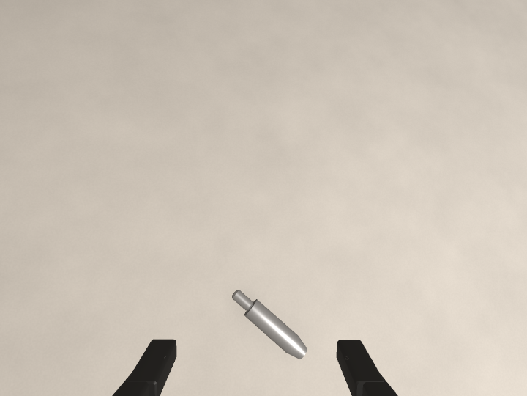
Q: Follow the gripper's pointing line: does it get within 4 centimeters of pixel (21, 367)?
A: No
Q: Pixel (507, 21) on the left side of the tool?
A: No
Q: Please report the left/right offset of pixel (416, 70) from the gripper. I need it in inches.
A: About 4.8 inches to the right, I think.
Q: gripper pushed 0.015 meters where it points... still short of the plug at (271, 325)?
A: Yes
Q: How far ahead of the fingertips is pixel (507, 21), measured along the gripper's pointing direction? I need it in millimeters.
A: Around 167 millimeters forward.
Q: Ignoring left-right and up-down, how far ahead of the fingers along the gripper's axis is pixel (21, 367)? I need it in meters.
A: 0.018 meters in the pointing direction.
